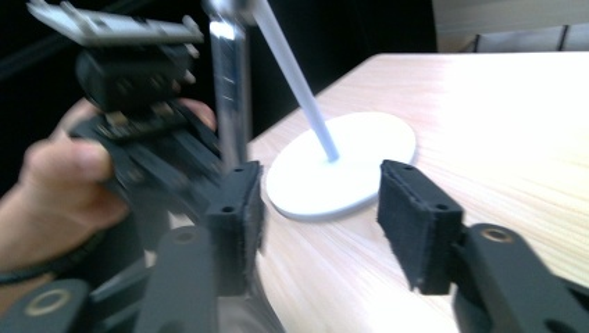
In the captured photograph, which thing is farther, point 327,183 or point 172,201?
point 327,183

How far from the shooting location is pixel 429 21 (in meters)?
1.22

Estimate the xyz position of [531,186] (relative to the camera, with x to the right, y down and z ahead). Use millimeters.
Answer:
(209, 18, 264)

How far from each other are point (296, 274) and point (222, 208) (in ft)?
0.81

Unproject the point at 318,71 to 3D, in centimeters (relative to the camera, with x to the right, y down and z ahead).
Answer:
(9.2, -35.0, 111.6)

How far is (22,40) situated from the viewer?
781 millimetres

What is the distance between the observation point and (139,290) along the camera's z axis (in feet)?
0.21

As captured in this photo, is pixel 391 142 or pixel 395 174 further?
pixel 391 142

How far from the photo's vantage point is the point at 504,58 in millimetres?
434

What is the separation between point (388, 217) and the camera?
4.04 inches

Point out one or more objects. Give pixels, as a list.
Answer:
- shaft (229, 83)

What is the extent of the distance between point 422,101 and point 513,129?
0.458 feet

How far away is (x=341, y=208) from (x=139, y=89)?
228 mm

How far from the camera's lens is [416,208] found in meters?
0.08

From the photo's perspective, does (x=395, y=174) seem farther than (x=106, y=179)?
No

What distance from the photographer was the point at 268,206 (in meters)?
0.41

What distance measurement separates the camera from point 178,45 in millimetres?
197

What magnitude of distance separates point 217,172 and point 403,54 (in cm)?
55.2
